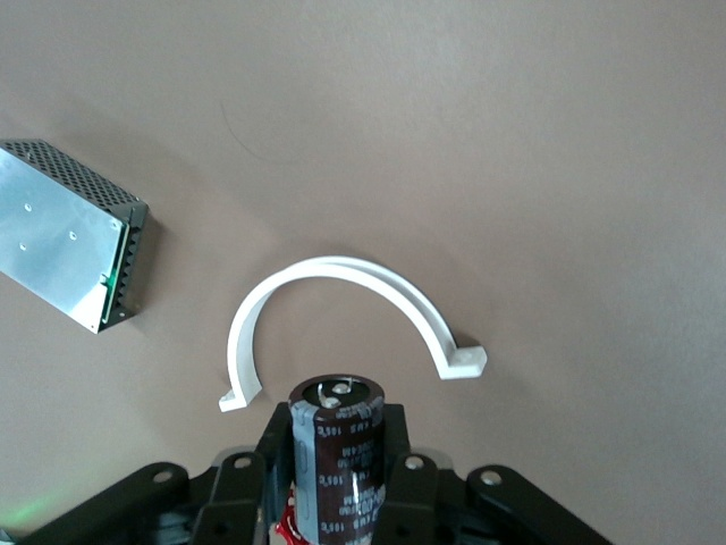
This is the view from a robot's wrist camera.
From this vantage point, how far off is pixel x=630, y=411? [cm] 27 centimeters
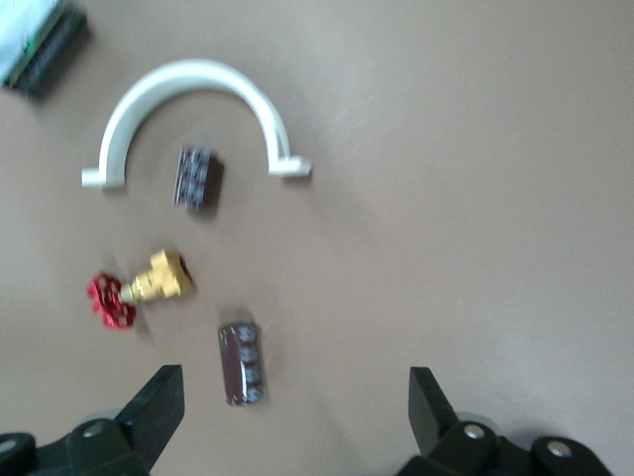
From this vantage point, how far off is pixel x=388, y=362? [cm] 30 centimeters
